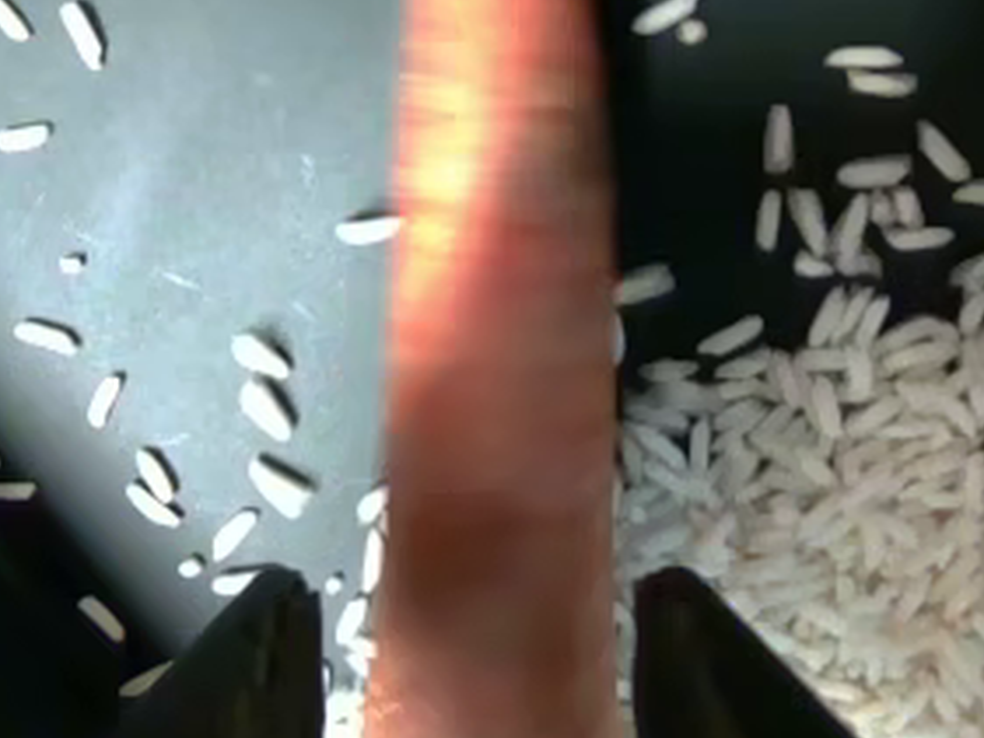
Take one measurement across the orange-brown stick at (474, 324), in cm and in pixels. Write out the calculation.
True span ≈ 2.1 cm
Edge pixels: (394, 321), (608, 331)
Span in pixels = √((608 - 394)² + (331 - 321)²) = 214 px
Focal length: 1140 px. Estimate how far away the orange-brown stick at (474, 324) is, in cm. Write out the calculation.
Depth = focal length · true span / span in pixels = 1140 · 2.1 / 214 = 11.2 cm
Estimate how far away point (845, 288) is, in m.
0.114
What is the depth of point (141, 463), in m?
0.127
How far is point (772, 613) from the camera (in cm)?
12.4
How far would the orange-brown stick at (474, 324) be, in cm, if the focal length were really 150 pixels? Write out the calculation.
Depth = focal length · true span / span in pixels = 150 · 2.1 / 214 = 1.5 cm
